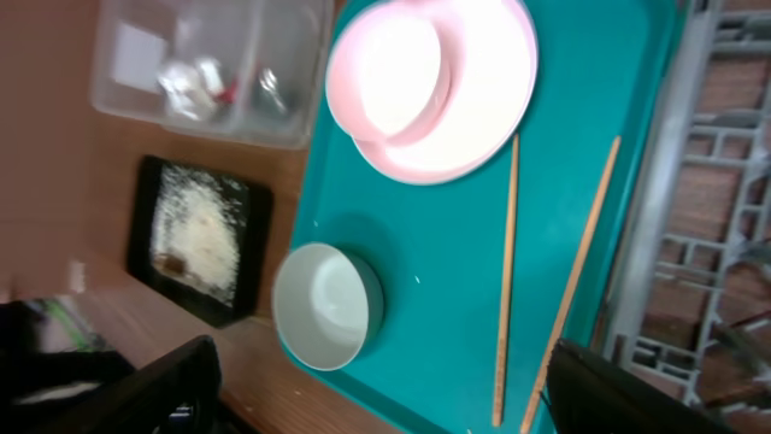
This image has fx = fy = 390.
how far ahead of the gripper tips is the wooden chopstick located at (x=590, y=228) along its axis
Around 18.8 cm forward.
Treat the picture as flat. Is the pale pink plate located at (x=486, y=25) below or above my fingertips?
In the picture, the pale pink plate located at (x=486, y=25) is above the fingertips.
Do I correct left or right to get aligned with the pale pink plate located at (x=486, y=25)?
Right, judging by the image.
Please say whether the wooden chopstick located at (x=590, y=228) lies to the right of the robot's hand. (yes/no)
Yes
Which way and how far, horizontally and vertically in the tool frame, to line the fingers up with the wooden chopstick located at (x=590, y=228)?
The gripper should go 15.4 cm right and 5.8 cm down.
